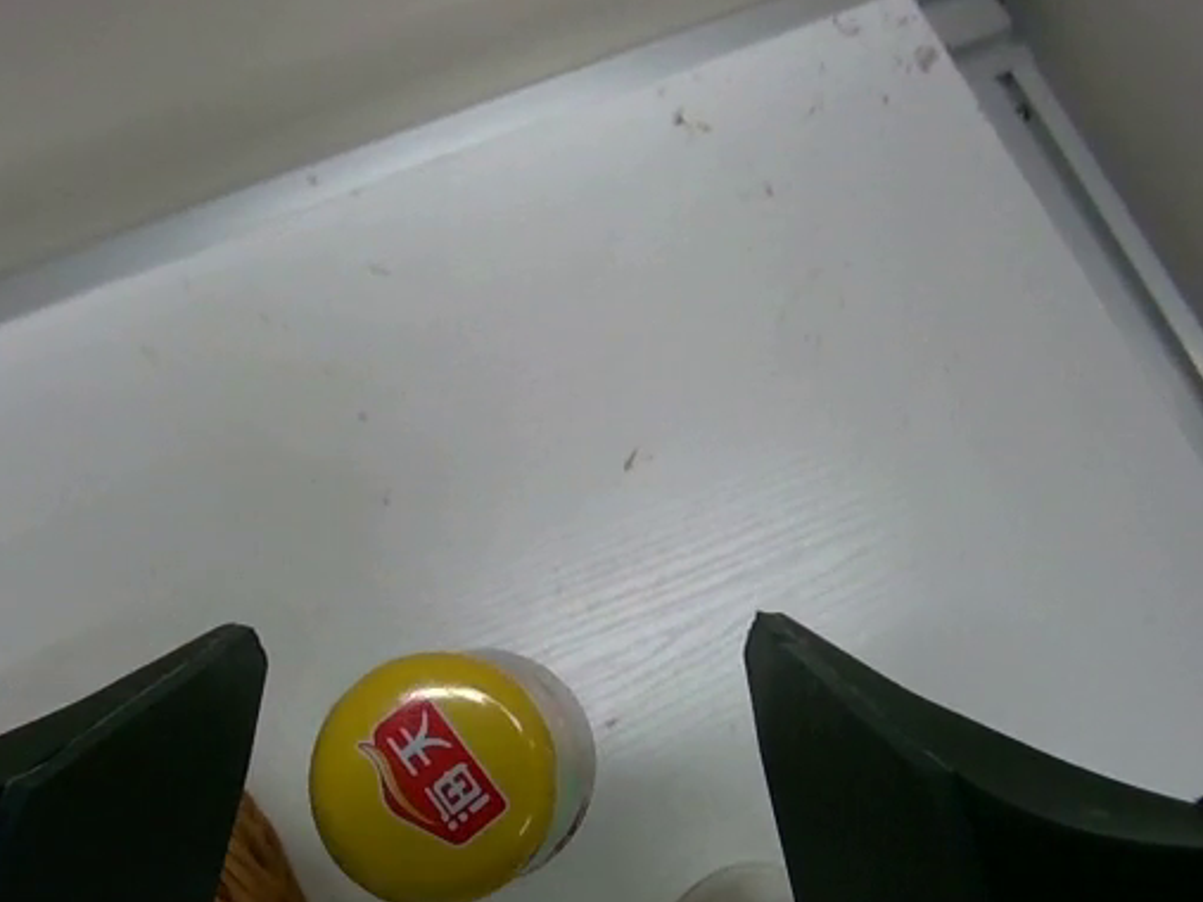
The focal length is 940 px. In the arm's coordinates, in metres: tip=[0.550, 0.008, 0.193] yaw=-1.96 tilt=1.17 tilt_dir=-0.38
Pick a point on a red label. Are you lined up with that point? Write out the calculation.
Red label: at (437, 786)
Spot straight below the gripper: (534, 725)
Offset right in the picture ≈ -0.006 m
Offset up in the picture ≈ -0.022 m
Picture right, in the arm's axes = (cos(yaw), sin(yaw)) = (cos(-1.96), sin(-1.96)) = (-0.379, -0.925)
Picture up, in the arm's axes = (-sin(yaw), cos(yaw)) = (0.925, -0.379)
Move = offset right × picture right + offset up × picture up = -0.006 × (-0.379, -0.925) + (-0.022) × (0.925, -0.379) = (-0.018, 0.014) m
New position = tip + move = (0.550, 0.008) + (-0.018, 0.014) = (0.532, 0.022) m
Distance to move = √((-0.018)² + 0.014²) = 0.023 m
Lined up (within 0.02 m)? 0.023 ≥ 0.02, so no
